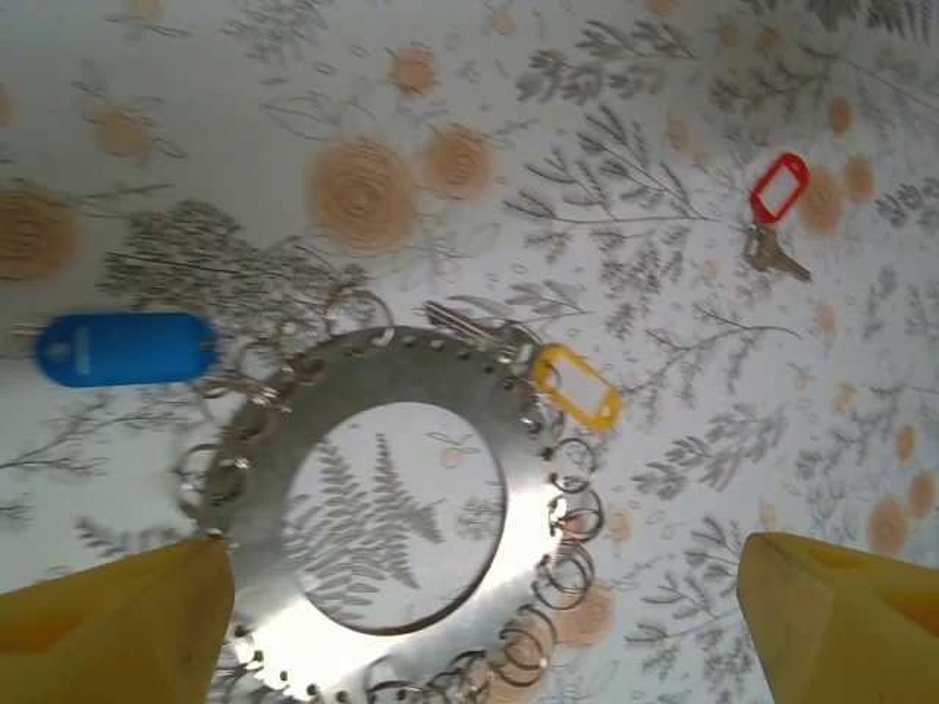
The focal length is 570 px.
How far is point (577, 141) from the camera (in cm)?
25.1
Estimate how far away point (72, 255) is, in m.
0.172
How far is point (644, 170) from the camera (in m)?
0.267
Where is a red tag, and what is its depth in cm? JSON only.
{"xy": [778, 191], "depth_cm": 30.5}
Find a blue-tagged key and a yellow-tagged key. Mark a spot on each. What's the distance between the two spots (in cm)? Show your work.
Blue-tagged key: at (99, 348), depth ≈ 17.0 cm
Yellow-tagged key: at (562, 374), depth ≈ 24.4 cm
Difference in the image plane ≈ 15.1 cm
Depth difference = 24.4 − 17.0 = 7.4 cm
Total distance = √(difference in the image plane² + depth difference²) = √(15.1² + 7.4²) = 16.8 cm
